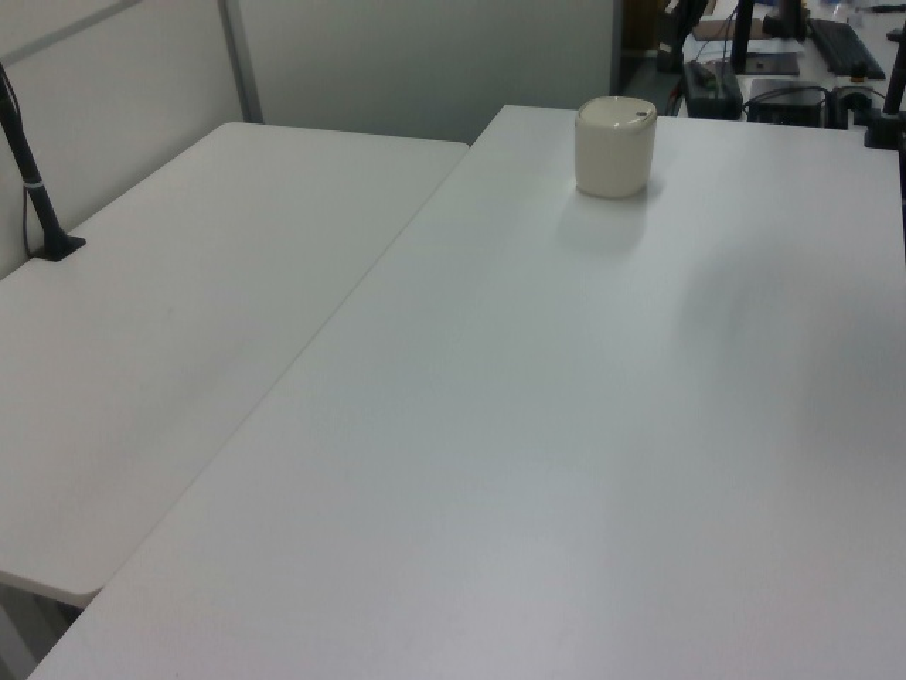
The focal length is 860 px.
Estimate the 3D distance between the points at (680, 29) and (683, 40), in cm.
4.7
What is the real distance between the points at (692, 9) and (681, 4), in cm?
2.5
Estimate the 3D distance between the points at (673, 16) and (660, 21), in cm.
1.9
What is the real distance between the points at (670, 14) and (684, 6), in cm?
2.6
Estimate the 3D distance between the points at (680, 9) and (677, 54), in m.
0.099
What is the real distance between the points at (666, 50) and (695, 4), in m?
0.071
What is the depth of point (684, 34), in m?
1.187
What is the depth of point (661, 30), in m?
1.129
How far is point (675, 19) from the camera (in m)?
1.104
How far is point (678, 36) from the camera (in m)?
1.153
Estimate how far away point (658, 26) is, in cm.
112.5
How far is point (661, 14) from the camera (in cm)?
110.7
